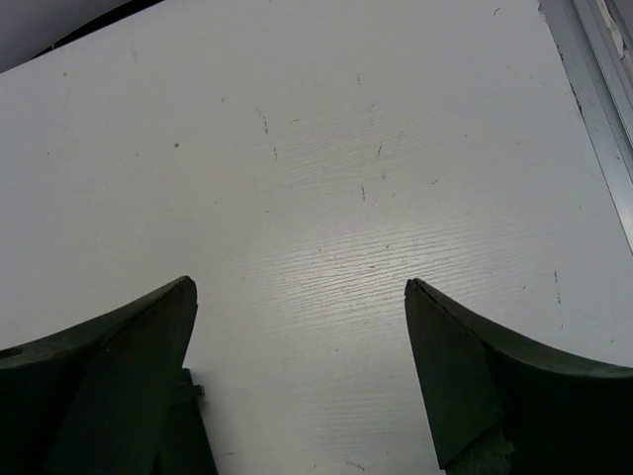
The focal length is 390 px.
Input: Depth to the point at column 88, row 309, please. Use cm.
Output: 43.1 cm.
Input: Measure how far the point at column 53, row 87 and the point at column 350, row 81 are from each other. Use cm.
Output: 43.0 cm.
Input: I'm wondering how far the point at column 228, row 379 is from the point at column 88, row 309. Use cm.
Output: 19.5 cm.
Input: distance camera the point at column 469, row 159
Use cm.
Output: 33.3 cm.
